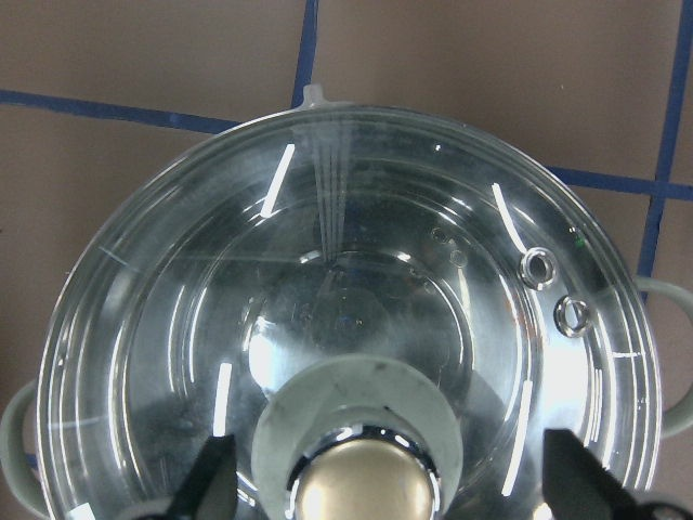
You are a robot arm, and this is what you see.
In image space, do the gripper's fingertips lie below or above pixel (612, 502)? above
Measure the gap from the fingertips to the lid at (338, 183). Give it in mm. about 103 millimeters
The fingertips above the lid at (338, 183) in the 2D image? no
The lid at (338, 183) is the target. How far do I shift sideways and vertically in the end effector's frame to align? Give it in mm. left: 16 millimeters, up: 83 millimeters
